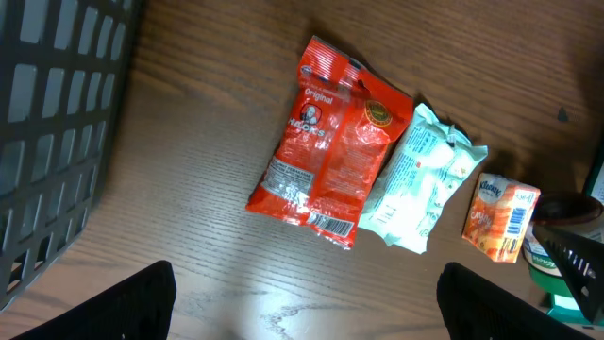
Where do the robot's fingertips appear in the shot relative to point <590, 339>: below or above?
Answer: above
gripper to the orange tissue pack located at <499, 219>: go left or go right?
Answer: right
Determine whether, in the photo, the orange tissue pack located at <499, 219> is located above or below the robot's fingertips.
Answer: above
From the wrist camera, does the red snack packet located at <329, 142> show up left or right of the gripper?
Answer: right
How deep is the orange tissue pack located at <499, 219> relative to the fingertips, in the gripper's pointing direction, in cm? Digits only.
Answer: 16.0
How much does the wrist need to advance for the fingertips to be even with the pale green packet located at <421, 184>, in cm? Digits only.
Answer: 18.1
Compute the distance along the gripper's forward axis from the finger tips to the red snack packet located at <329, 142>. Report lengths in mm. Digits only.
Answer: 178
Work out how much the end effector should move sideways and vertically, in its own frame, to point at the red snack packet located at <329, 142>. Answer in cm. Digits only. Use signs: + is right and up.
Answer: (2.3, -2.3)
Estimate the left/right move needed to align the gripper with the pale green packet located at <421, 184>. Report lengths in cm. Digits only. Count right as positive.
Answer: 11.0
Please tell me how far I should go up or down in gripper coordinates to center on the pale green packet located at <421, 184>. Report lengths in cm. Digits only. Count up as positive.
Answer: -6.6
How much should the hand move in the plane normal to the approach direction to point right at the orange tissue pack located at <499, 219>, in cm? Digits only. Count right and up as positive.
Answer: (18.0, -9.1)
